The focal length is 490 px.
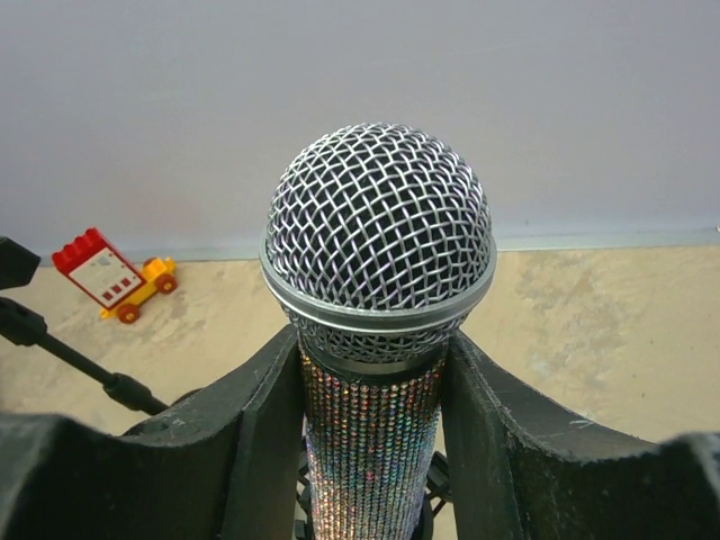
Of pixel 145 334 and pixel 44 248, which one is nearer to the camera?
pixel 145 334

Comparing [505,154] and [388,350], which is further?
[505,154]

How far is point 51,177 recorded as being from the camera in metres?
0.697

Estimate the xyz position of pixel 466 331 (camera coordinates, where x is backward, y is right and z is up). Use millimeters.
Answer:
(-536, 118, -68)

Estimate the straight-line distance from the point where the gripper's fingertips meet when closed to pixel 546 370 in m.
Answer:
0.392

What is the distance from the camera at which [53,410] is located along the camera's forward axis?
63.7cm

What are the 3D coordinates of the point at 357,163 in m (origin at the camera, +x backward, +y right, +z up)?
(-0.098, 0.000, 0.021)

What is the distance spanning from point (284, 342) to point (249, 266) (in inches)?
22.95

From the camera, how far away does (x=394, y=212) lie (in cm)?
9.2

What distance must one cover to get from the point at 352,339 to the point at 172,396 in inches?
22.29

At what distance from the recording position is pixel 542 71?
0.440 meters

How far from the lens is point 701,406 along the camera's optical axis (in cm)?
42.5

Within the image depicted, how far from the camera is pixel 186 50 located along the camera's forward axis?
1.618ft

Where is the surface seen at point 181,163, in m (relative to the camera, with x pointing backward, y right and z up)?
(-0.626, -0.225, 0.134)

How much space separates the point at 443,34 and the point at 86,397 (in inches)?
23.67

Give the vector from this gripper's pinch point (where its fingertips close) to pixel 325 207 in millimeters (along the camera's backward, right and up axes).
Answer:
(52, -10, 40)

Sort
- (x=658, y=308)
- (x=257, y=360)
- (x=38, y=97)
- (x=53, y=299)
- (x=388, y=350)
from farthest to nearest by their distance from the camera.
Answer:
(x=53, y=299), (x=38, y=97), (x=658, y=308), (x=257, y=360), (x=388, y=350)

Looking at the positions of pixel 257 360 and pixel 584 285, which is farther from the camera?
pixel 584 285

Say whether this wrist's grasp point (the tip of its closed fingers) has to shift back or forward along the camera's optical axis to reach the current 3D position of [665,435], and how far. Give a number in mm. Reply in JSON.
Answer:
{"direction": "forward", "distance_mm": 271}

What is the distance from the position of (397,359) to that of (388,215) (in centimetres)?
3.2

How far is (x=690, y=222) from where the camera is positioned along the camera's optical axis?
54.8 centimetres

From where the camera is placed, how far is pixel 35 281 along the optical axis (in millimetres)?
812

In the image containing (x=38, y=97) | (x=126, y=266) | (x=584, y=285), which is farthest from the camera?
(x=126, y=266)

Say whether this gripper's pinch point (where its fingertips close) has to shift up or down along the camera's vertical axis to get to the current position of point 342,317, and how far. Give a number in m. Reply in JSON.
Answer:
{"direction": "up", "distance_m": 0.019}

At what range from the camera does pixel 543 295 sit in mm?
537

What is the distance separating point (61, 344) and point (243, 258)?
0.334m

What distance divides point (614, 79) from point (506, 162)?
132 millimetres
